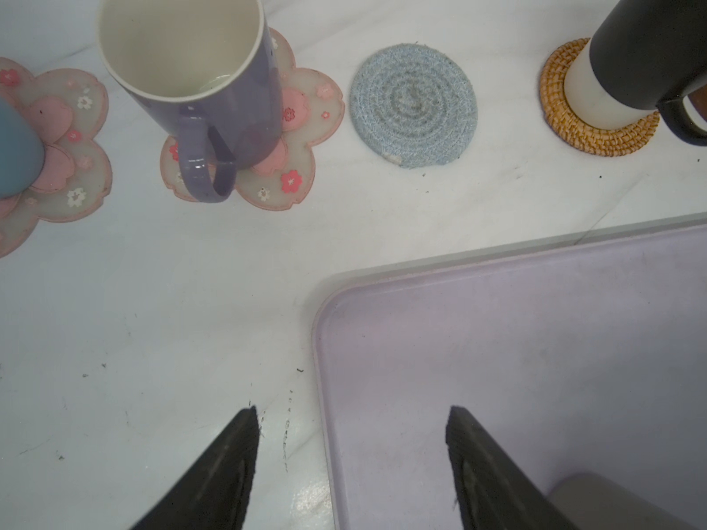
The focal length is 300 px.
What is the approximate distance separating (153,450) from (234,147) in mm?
198

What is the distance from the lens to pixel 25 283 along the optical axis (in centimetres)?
21.5

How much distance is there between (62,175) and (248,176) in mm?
140

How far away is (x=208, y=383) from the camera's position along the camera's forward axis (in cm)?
21.1

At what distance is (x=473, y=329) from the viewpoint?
0.223 m

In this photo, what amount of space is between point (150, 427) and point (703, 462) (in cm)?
39.2

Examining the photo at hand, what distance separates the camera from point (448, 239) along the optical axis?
9.25 inches

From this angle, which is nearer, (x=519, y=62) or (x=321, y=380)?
(x=321, y=380)

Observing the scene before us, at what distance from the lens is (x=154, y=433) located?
0.673 ft

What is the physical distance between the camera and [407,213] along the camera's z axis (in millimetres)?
237

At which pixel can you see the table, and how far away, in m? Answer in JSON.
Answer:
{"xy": [118, 321], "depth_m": 0.215}

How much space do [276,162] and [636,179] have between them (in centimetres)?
30.4

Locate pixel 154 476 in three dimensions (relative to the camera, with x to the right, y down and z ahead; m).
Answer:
(-0.132, 0.131, 0.201)

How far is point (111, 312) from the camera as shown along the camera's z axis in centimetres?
21.5

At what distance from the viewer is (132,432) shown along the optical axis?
205 mm

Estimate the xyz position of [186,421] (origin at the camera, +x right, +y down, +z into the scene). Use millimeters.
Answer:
(-114, 100, 207)

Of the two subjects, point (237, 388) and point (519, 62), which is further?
point (519, 62)

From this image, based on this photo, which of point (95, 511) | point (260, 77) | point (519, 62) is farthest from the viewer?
point (519, 62)
